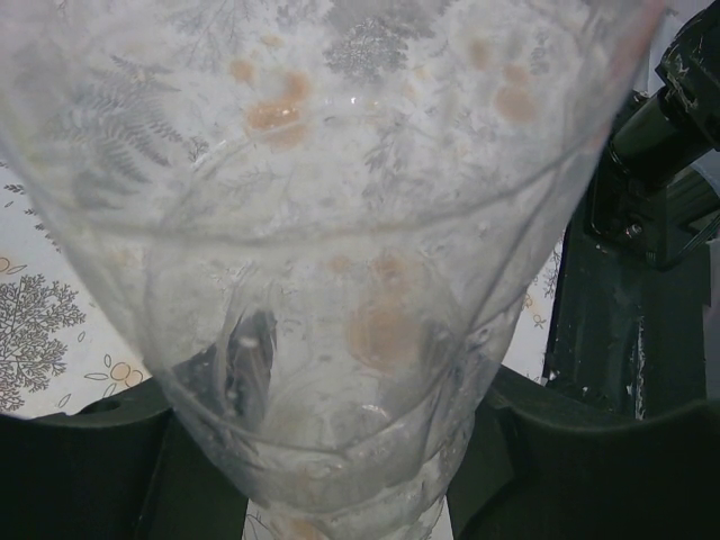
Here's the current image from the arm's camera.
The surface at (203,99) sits 31.1 cm from the camera.
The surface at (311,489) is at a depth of 8.4 cm.
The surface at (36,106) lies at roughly 27.6 cm from the camera.
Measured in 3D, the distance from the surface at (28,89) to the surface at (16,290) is 13.7 cm.
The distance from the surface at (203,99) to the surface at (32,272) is 15.9 cm.
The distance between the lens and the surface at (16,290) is 23.2 cm.
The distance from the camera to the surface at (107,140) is 28.3 cm.
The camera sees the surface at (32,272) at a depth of 23.8 cm.
